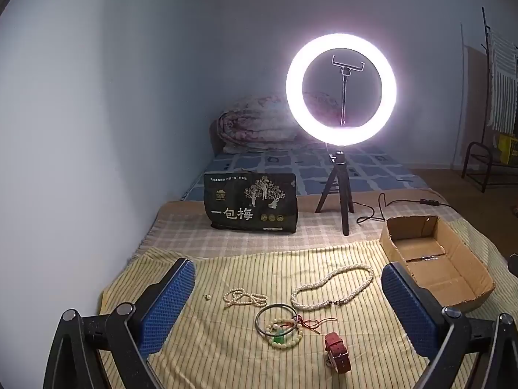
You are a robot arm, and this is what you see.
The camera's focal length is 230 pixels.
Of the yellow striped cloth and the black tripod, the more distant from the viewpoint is the black tripod.
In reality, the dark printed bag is fourteen centimetres wide.
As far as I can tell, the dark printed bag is fifty-four centimetres from the camera.
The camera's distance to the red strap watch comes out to twenty-four centimetres.
